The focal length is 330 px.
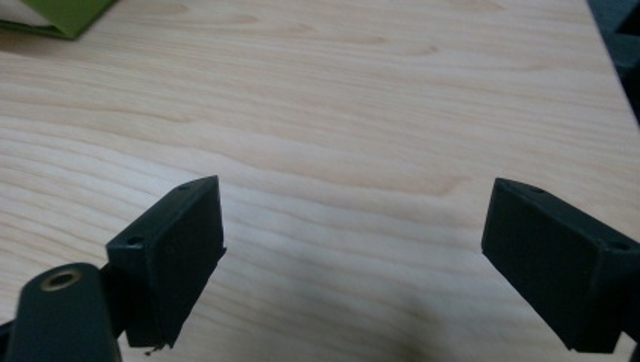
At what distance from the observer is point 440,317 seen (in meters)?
0.117

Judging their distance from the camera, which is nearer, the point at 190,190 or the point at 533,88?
the point at 190,190

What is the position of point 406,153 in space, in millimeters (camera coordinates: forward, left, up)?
(157, -42, 13)

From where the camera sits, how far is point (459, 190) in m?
0.146

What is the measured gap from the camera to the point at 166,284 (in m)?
0.066

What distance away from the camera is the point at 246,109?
17.0 centimetres

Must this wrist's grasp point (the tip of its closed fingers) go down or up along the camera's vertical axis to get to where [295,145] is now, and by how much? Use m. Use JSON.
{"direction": "up", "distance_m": 0.023}

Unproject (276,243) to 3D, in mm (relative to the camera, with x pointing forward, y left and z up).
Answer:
(130, 17, -25)

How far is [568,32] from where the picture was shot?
0.712 feet

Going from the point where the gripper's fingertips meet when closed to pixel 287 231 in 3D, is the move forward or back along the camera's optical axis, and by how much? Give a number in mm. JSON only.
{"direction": "forward", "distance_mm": 21}

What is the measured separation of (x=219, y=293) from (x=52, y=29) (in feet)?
0.639

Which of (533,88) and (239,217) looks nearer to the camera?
(239,217)

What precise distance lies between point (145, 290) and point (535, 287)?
0.280 feet

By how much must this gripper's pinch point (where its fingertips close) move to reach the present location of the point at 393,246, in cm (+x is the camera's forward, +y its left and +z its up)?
(1.9, -2.1, -2.0)

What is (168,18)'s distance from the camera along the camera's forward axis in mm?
213

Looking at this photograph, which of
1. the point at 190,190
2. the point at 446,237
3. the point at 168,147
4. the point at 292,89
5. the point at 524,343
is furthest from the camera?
the point at 292,89

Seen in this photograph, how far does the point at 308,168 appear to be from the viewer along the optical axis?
15.0 cm

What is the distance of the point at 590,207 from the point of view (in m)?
0.143

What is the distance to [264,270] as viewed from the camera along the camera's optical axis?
0.124m

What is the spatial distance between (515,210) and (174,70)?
181 mm

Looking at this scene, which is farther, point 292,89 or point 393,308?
point 292,89

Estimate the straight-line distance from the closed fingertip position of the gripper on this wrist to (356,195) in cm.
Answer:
3.2

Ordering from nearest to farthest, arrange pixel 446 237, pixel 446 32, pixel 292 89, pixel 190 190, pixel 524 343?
1. pixel 190 190
2. pixel 524 343
3. pixel 446 237
4. pixel 292 89
5. pixel 446 32

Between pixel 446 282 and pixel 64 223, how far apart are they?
153 millimetres

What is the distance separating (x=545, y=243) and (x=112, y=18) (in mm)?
259

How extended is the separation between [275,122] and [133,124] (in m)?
0.070

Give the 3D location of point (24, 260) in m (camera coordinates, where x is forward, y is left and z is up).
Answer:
(0.123, 0.111, -0.030)
